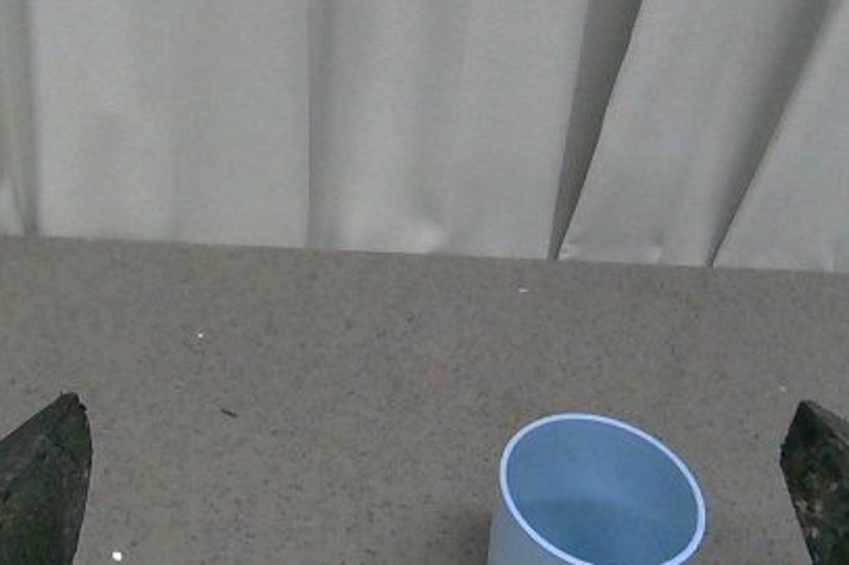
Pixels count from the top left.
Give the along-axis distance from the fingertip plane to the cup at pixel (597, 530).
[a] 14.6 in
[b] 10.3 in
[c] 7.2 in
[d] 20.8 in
[c]

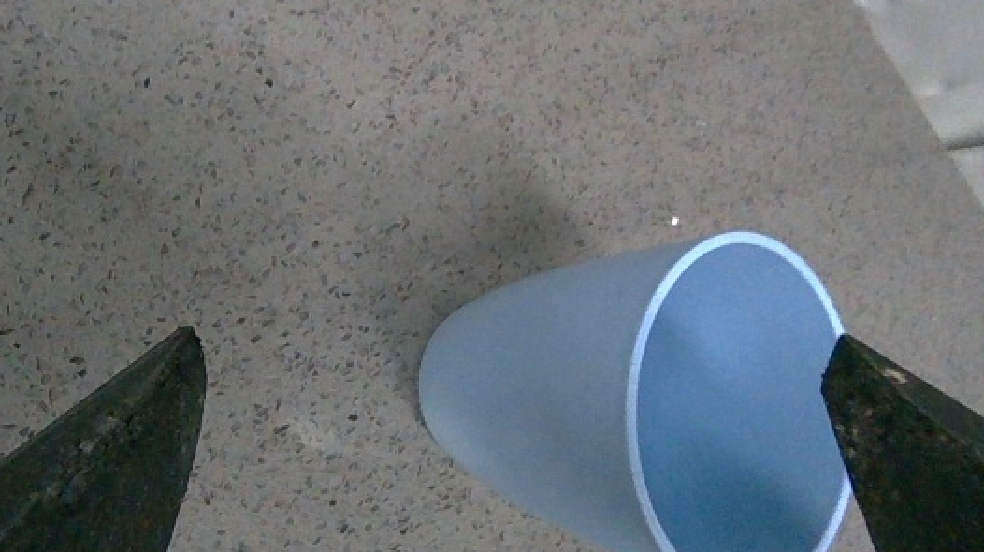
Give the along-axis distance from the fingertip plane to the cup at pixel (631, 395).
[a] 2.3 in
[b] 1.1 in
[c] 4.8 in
[b]

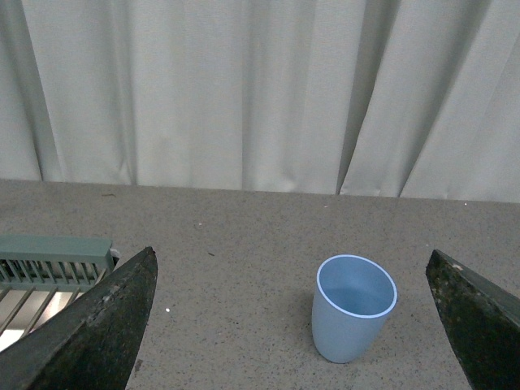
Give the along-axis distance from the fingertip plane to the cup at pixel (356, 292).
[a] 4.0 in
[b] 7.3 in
[b]

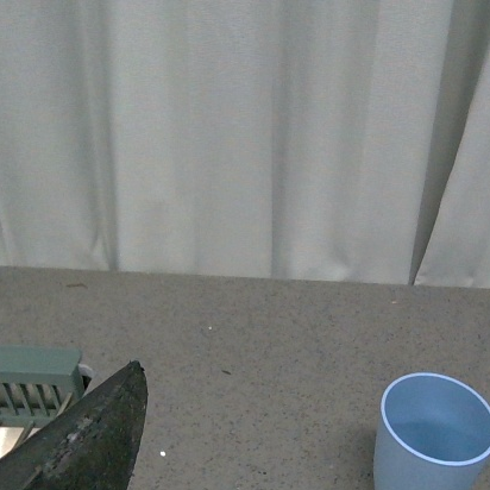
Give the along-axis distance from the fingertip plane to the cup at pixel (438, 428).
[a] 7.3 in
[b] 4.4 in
[a]

